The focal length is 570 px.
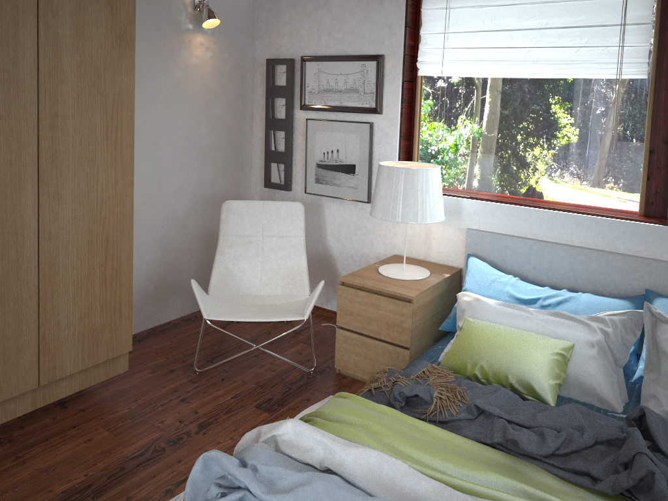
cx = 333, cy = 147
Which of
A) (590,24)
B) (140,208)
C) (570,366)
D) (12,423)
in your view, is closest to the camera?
(570,366)

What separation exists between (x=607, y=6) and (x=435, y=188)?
1250mm

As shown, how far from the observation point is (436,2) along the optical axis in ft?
11.0

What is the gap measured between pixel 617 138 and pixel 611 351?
1071 mm

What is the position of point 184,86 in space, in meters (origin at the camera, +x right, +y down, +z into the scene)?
(-0.93, -0.38, 3.55)

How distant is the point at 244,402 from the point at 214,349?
1.96 feet

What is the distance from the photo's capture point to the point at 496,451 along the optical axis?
174 cm

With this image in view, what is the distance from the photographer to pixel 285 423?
1786 millimetres

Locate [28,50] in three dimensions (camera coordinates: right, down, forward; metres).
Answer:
(-1.16, -0.37, 2.16)

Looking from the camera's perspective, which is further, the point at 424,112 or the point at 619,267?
the point at 424,112

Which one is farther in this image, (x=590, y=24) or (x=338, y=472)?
(x=590, y=24)

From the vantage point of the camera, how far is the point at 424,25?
3.42 metres

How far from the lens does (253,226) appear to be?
3.44 m

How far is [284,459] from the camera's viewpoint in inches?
66.2

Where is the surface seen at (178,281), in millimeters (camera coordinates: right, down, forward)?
(-992, 856, 3628)

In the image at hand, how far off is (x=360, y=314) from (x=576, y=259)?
111 cm

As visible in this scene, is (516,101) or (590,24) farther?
(516,101)

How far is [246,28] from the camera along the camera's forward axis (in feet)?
13.0

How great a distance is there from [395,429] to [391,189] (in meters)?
1.29

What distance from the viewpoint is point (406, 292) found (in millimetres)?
2751

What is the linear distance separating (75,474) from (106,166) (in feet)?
3.90

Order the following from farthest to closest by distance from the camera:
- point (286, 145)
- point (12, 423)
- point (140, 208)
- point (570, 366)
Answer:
point (286, 145), point (140, 208), point (12, 423), point (570, 366)

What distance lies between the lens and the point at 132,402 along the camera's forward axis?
2.63m
